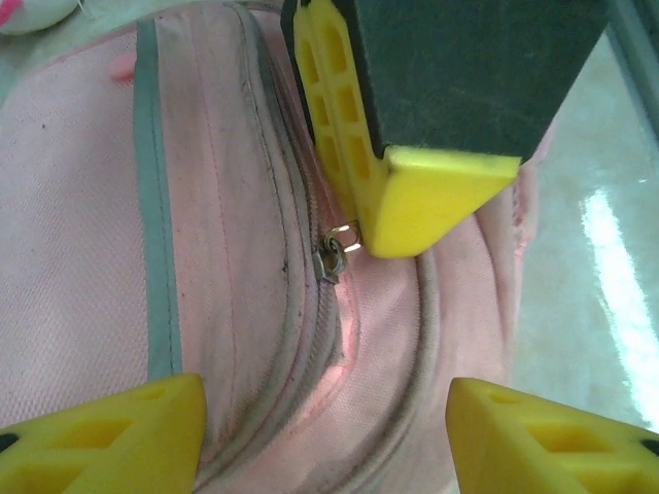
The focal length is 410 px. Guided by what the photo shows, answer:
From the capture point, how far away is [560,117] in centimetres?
22.9

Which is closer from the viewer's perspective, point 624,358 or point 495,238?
point 495,238

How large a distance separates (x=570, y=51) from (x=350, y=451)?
0.381 feet

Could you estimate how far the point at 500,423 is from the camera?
7.0 centimetres

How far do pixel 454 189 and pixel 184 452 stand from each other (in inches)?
3.12

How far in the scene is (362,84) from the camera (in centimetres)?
7.5

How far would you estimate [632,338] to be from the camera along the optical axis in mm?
181

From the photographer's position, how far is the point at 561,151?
0.729 ft

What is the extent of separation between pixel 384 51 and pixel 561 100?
4.1cm

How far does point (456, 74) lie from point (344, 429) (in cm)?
10.1

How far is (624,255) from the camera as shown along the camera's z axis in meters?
0.194

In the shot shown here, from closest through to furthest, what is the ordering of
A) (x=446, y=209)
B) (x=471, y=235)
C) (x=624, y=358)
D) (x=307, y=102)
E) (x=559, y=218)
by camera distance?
1. (x=446, y=209)
2. (x=307, y=102)
3. (x=471, y=235)
4. (x=624, y=358)
5. (x=559, y=218)

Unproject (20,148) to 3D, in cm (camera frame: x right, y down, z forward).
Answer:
(-13.7, -4.6, 18.1)

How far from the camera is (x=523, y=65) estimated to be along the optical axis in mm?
78

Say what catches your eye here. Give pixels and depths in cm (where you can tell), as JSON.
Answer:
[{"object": "student bag", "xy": [238, 206]}, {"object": "zipper slider", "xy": [332, 254], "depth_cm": 11.2}]

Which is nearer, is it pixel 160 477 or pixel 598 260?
pixel 160 477

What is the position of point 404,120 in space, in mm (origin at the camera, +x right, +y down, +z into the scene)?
(15, -24, 75)

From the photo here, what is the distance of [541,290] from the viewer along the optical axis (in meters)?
0.199
